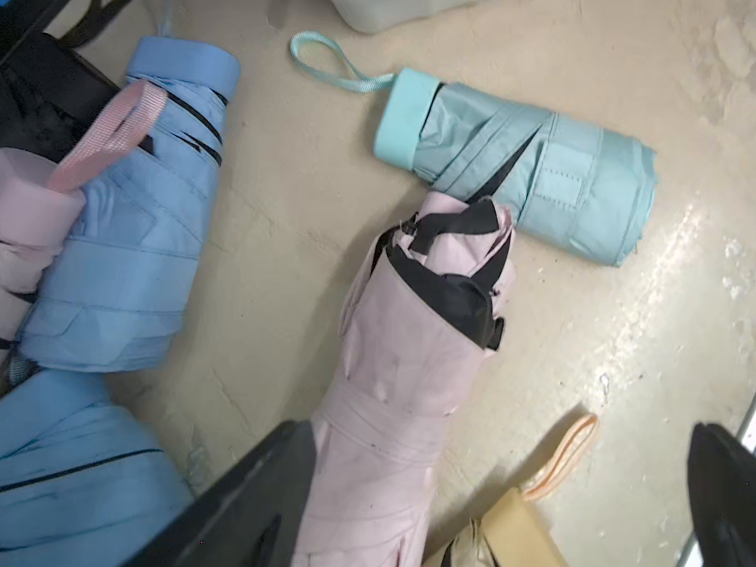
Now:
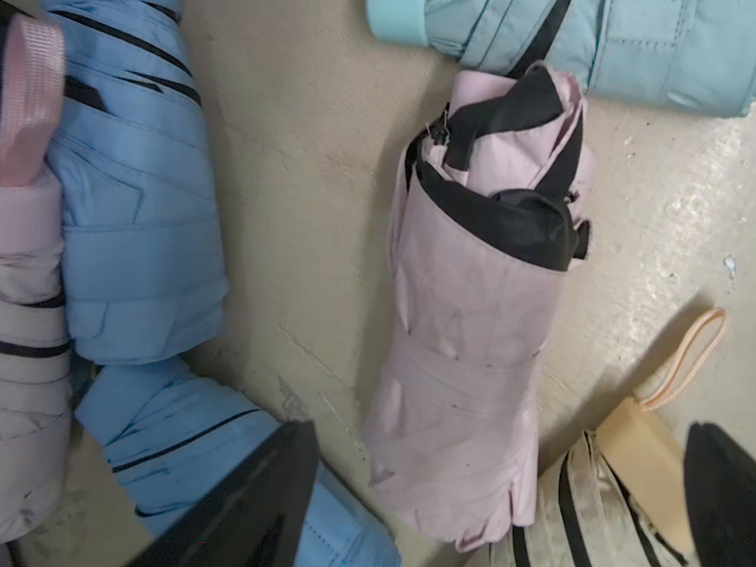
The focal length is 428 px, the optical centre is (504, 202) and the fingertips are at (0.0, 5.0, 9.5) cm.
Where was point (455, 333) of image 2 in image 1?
[390, 377]
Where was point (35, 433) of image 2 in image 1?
out of view
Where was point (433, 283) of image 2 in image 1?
[381, 334]
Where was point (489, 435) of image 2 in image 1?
[396, 478]
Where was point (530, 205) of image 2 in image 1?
[466, 287]
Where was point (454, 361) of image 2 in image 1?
[382, 403]
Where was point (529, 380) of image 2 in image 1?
[439, 437]
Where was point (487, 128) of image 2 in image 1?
[446, 229]
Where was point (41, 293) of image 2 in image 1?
[24, 286]
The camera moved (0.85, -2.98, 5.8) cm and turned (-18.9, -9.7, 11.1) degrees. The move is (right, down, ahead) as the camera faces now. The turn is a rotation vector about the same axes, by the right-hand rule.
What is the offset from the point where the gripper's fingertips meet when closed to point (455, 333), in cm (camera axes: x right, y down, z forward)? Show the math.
Match in image 1: (390, 377)
Lens distortion: small
With the camera's turn undone = (390, 377) rotated by (18.9, 9.7, -11.1) degrees = (490, 235)
Parallax in y = 235 − 333 = -98 px
Pixels from centre = 235 − 202 = 33 px
Depth = (focal length × move down − pixels from centre × move ahead) ÷ parallax = (428 × (-2.98) − 33 × 5.8) ÷ (-98) = (-1275.44 − 191.4) ÷ (-98) = -1466.84 ÷ (-98) = 15.0 cm
Right of the camera ≈ -1.7 cm
Down from the camera ≈ 4.3 cm
Offset = (right, down, depth) − fingertips = (-1.7, 4.3, 15.0) − (0.0, 5.0, 9.5) = (-1.7, -0.7, 5.5) cm
Between the fingers? no
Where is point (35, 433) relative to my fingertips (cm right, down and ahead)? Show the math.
Match in image 1: out of view, so can't triangulate
Depth by eye ≈ 17.2 cm
Right of the camera ≈ -18.9 cm
Down from the camera ≈ 8.8 cm
Offset = (right, down, depth) − fingertips = (-18.9, 8.8, 17.2) − (0.0, 5.0, 9.5) = (-18.9, 3.8, 7.7) cm
Between the fingers? no
